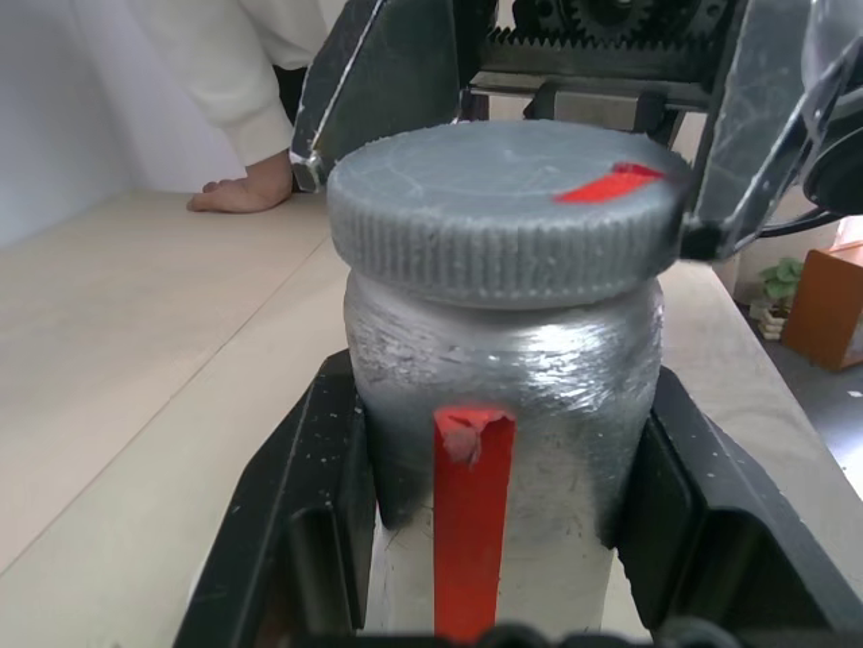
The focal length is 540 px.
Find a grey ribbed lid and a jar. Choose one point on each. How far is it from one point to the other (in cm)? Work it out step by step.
Grey ribbed lid: at (448, 215), depth ~ 5.3 cm
Jar: at (504, 296), depth ~ 5.4 cm
Offset across the image ~ 1.0 cm
Depth offset = 5.4 - 5.3 = 0.1 cm
Total distance = sqrt(offset across the image**2 + depth offset**2) = sqrt(1.0**2 + 0.1**2) = 1.0 cm
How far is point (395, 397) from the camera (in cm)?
6.6
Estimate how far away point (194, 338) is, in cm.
41.5
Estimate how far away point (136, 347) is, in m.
0.409
